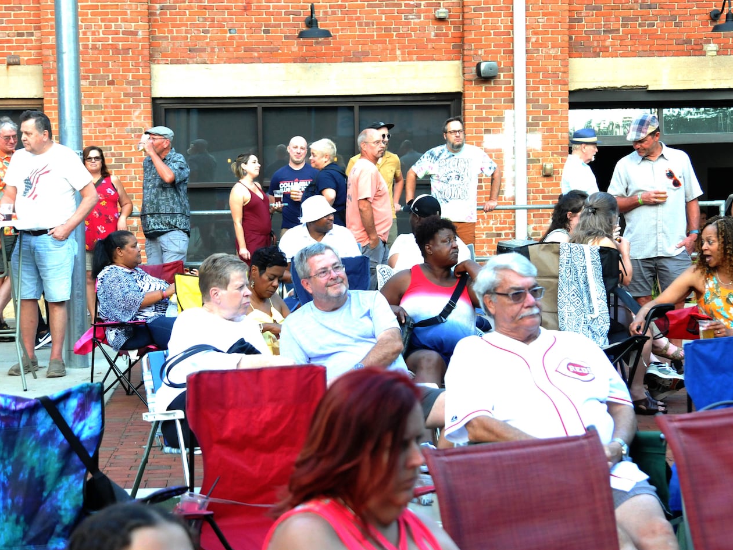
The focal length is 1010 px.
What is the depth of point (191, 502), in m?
3.57
